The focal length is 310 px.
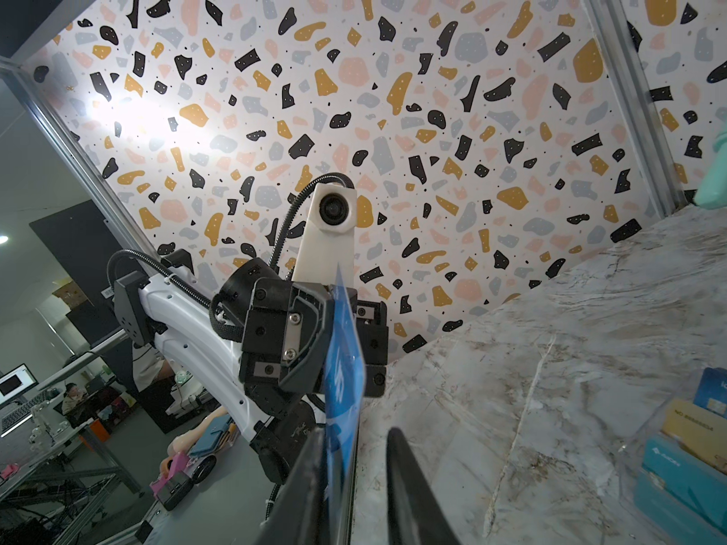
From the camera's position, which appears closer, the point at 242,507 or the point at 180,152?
the point at 242,507

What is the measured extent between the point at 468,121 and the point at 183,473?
98.4 centimetres

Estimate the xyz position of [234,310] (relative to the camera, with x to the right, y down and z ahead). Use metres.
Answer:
(-0.120, 0.033, 0.281)

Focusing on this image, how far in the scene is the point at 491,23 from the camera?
579 millimetres

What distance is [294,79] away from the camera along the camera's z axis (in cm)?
63.4

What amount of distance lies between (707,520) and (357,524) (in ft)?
1.11

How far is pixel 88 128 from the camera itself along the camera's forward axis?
0.67 m

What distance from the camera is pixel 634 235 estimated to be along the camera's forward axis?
23.08 inches

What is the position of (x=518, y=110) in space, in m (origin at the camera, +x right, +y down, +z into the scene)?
(0.307, -0.301, 0.610)

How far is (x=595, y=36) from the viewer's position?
564 mm

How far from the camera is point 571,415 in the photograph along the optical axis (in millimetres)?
368

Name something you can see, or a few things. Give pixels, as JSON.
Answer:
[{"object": "blue card", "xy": [344, 373]}]

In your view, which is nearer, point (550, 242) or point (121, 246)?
point (550, 242)

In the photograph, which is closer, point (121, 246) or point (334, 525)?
point (334, 525)

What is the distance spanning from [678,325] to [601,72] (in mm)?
456

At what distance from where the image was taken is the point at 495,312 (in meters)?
0.62

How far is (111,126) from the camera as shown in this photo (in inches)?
26.27

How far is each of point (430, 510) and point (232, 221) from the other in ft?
2.43
